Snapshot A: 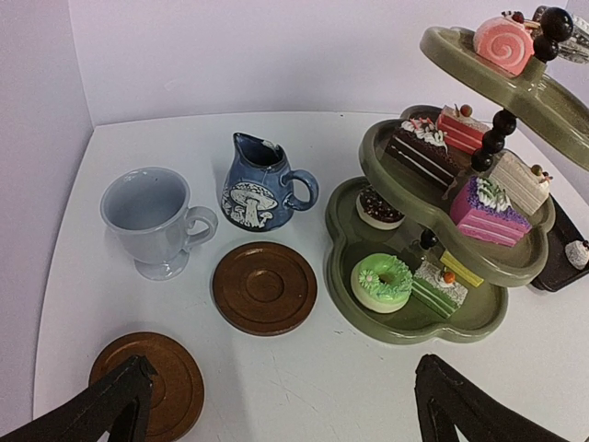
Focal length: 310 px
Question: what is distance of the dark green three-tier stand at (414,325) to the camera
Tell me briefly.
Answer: Somewhere near 30.5 cm.

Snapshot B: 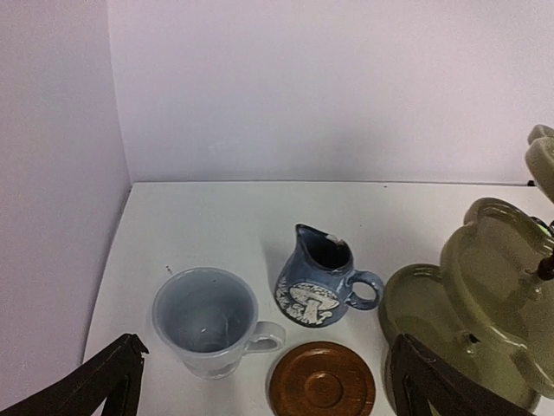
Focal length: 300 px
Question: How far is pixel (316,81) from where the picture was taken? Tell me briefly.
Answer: The camera is 44.4 cm from pixel (316,81).

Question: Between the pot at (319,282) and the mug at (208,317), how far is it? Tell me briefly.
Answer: roughly 11.8 cm

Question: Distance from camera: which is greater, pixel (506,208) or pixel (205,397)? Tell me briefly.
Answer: Looks like pixel (506,208).

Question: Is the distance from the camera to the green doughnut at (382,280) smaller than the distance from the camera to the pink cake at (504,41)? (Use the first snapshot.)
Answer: No.

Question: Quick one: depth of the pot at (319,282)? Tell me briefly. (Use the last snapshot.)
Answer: The camera is 29.0 cm from the pot at (319,282).

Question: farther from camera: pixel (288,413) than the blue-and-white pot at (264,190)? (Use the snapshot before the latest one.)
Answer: No.

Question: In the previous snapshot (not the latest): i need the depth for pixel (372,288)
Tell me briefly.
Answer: That's 30.2 cm.

